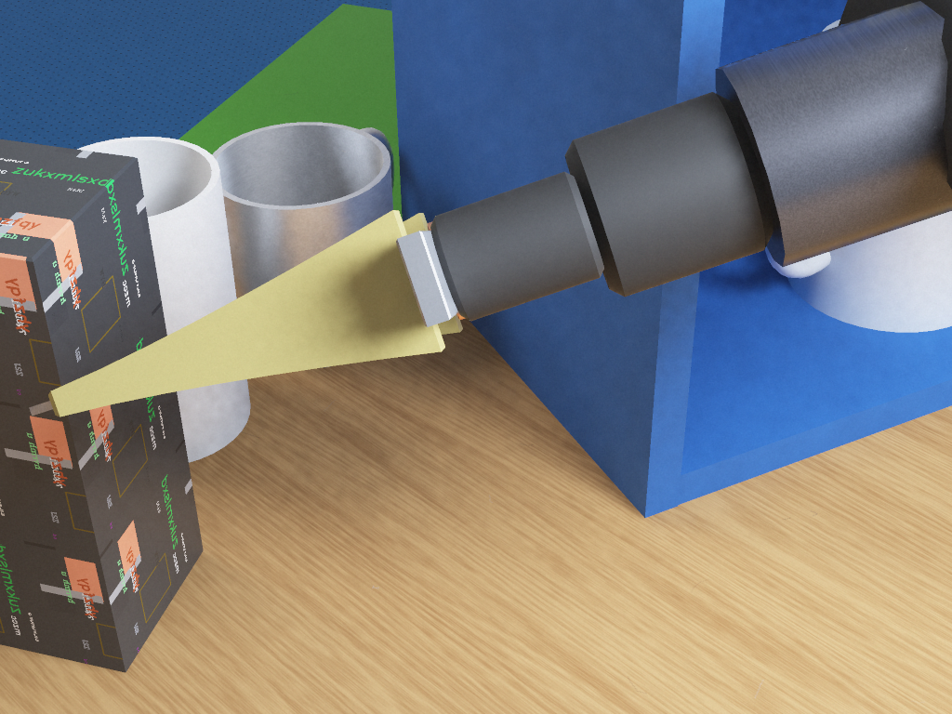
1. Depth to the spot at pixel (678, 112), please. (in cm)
~34.2 cm
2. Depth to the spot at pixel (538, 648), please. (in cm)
~49.7 cm
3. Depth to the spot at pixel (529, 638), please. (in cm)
~50.1 cm
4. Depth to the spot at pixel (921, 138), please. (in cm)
~32.4 cm
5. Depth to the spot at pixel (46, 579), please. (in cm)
~47.2 cm
